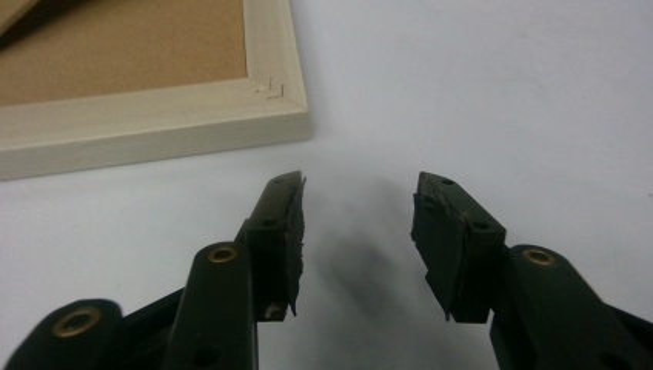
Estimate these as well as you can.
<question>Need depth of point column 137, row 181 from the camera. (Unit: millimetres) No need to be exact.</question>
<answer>Approx. 138 mm</answer>
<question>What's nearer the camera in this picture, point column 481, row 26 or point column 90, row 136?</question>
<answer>Point column 90, row 136</answer>
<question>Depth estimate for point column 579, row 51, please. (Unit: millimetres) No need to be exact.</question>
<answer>Approx. 180 mm</answer>
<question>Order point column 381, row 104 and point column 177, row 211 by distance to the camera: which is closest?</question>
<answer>Point column 177, row 211</answer>
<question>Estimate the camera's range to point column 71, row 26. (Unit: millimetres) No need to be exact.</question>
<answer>Approx. 163 mm</answer>
